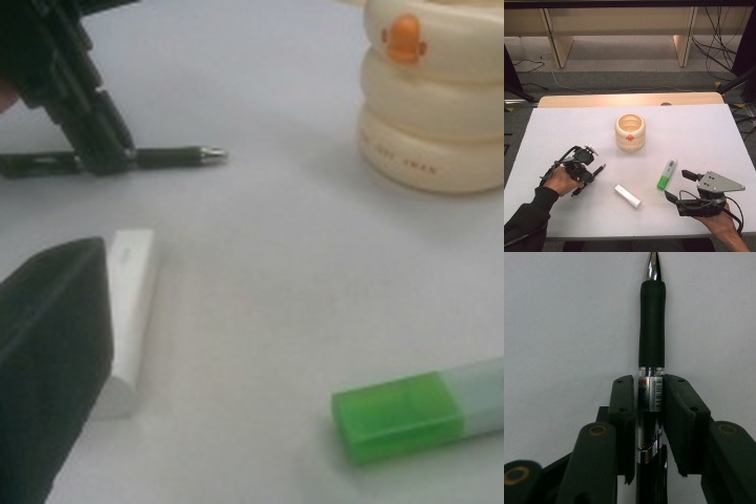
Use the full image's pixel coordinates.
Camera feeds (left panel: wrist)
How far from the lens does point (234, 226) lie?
299mm

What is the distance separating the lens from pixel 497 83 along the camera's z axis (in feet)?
0.87

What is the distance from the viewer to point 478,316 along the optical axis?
24.7cm

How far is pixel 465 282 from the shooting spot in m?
0.26

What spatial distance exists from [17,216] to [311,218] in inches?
6.26

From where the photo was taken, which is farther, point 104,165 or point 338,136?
point 338,136

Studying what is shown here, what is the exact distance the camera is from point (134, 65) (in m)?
0.45

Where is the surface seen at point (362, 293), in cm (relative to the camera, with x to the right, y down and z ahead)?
(5.0, 1.9, 26.1)

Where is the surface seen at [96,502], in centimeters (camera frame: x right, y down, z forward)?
(-5.1, 8.3, 19.4)

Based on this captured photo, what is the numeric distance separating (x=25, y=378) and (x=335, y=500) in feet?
0.48

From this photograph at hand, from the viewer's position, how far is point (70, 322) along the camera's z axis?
83 millimetres

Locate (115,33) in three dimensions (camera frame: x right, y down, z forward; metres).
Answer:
(-0.119, -0.192, 0.502)

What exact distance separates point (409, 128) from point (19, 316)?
10.06 inches

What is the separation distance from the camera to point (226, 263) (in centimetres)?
27.9

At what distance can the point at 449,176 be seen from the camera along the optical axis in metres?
0.30

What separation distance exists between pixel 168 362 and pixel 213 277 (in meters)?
0.05

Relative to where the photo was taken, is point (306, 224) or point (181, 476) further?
point (306, 224)

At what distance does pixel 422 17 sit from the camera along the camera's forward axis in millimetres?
256

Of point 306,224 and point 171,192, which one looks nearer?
point 306,224

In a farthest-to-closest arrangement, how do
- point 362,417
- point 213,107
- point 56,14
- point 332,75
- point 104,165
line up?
point 332,75, point 213,107, point 104,165, point 56,14, point 362,417

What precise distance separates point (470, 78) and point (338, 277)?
0.364ft

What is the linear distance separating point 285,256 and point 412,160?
0.09 metres

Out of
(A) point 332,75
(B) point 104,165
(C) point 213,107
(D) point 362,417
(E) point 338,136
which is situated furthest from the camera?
(A) point 332,75
